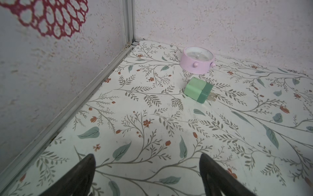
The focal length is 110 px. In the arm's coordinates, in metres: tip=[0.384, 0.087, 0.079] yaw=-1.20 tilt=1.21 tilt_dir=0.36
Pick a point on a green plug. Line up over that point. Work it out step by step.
Green plug: pixel (199, 90)
Where the gripper would land: (147, 174)
Error right in the picture ≈ 0.098 m
Error up in the picture ≈ 0.126 m
Picture right, in the arm's axes = (cos(yaw), sin(yaw)) = (cos(-1.20), sin(-1.20)) = (0.362, -0.932)
Picture up, in the arm's axes = (-sin(yaw), cos(yaw)) = (0.932, 0.362)
Move = error right × picture right + error up × picture up = 0.098 × (0.362, -0.932) + 0.126 × (0.932, 0.362) = (0.153, -0.046) m
Target = tip + move = (0.384, 0.087) + (0.153, -0.046) = (0.537, 0.041) m
Distance to move = √(0.153² + (-0.046)²) = 0.160 m
Lined up before moving (within 0.02 m)? 0.160 ≥ 0.02, so no
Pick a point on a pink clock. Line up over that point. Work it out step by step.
Pink clock: pixel (197, 62)
Where the gripper would land: (147, 174)
Error right in the picture ≈ 0.120 m
Error up in the picture ≈ 0.212 m
Picture right, in the arm's axes = (cos(yaw), sin(yaw)) = (cos(-1.20), sin(-1.20)) = (0.362, -0.932)
Picture up, in the arm's axes = (-sin(yaw), cos(yaw)) = (0.932, 0.362)
Move = error right × picture right + error up × picture up = 0.120 × (0.362, -0.932) + 0.212 × (0.932, 0.362) = (0.241, -0.035) m
Target = tip + move = (0.384, 0.087) + (0.241, -0.035) = (0.625, 0.052) m
Distance to move = √(0.241² + (-0.035)²) = 0.244 m
Lined up before moving (within 0.02 m)? 0.244 ≥ 0.02, so no
